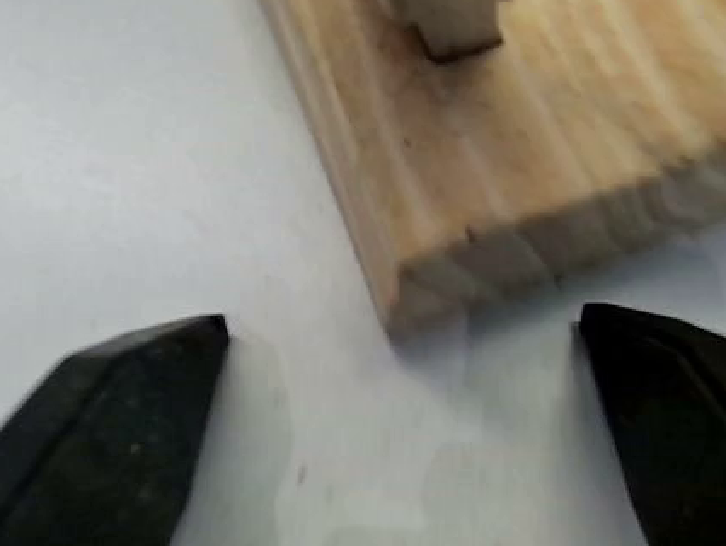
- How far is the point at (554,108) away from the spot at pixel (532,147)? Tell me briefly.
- About 0.8 cm.
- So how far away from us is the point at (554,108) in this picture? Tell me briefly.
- Depth: 8.6 cm.
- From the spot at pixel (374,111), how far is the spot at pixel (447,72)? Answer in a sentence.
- They're about 1.4 cm apart.
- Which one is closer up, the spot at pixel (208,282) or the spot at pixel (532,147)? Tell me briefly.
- The spot at pixel (532,147), it seems.
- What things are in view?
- A wooden board with a small wooden piece on it, a pale surface, and two black gripper fingers.
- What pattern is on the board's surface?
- It has streaks of lighter and darker grain.
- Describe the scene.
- A corner of a light brown wooden board rests on a whitish surface, with part of a smaller wooden piece on top of it near the upper edge. Two dark, pointed gripper fingers reach in from the lower left and lower right. The gripper is open, with nothing held between its fingers.
